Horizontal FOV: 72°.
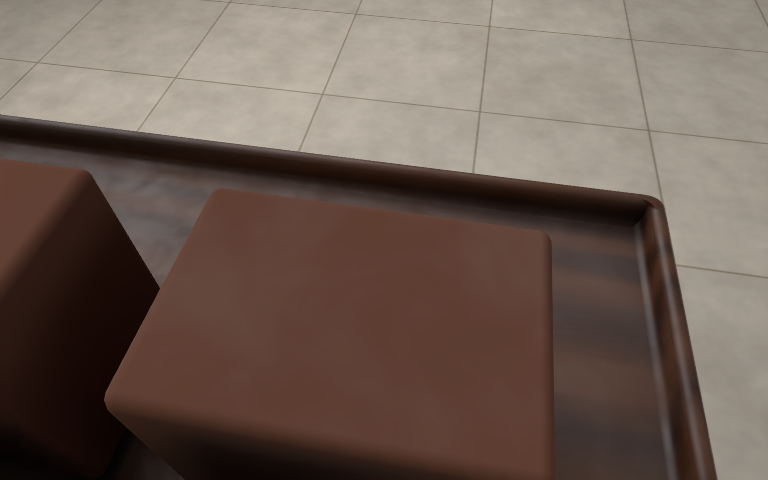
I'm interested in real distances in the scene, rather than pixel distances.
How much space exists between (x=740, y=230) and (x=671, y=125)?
49.2cm

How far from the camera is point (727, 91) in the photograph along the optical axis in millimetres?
2037

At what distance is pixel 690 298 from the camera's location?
1460 mm

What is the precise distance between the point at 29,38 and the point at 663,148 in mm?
2588

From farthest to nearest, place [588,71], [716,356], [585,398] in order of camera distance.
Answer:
[588,71] > [716,356] > [585,398]

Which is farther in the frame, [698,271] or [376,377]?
[698,271]

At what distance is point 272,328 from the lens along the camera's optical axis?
165 millimetres

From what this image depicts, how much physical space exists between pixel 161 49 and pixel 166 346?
2.390 m

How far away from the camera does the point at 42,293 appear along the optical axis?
194 millimetres

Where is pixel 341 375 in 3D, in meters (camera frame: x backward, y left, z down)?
(-0.156, 0.012, 0.040)

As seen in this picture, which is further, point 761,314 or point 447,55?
point 447,55

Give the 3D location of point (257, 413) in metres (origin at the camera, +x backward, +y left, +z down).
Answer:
(-0.149, 0.035, 0.049)

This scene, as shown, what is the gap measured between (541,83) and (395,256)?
2079 mm

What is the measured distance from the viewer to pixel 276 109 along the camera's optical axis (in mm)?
1978

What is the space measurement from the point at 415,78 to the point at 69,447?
6.642ft

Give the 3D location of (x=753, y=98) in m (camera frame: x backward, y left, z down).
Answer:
(-2.010, -1.397, -0.535)

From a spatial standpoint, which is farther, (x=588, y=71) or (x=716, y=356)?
(x=588, y=71)

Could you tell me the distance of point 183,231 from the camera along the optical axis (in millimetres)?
358

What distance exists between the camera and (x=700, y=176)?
1753mm

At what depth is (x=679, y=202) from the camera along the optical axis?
168.1 cm

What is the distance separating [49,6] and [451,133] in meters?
1.994

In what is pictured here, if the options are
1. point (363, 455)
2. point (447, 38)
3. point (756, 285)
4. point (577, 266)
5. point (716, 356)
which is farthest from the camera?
point (447, 38)

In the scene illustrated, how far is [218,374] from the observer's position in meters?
0.156
